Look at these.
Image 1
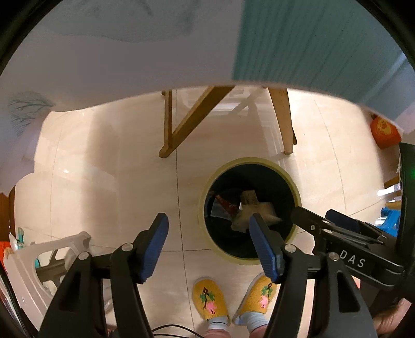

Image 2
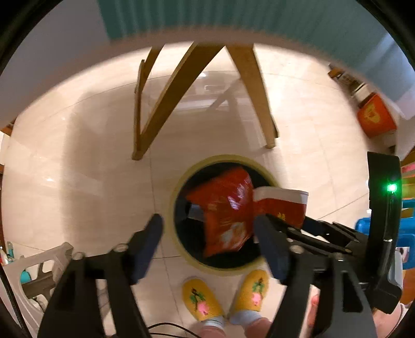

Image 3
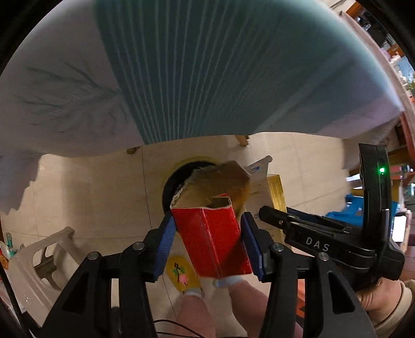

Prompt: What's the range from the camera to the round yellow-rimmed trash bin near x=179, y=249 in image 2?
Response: 26.6 cm.

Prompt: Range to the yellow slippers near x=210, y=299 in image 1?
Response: 42.7 cm.

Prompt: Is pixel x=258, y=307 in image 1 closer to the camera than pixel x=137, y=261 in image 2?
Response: No.

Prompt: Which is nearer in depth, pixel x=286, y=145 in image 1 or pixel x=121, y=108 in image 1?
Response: Pixel x=286, y=145 in image 1.

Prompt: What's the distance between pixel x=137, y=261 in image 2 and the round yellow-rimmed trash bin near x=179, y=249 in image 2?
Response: 21.5 cm.

